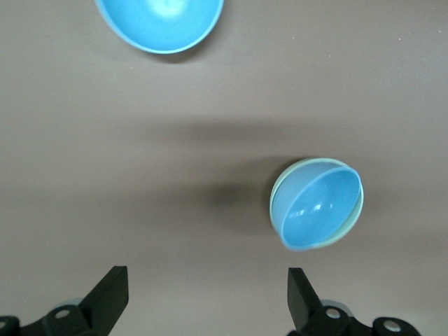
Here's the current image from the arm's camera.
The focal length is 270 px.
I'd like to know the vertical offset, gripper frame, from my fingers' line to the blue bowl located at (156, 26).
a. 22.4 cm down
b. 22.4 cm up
b
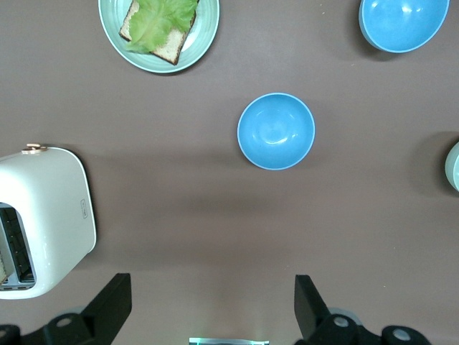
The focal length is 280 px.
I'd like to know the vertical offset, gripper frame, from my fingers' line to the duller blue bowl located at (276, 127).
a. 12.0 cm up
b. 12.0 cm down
a
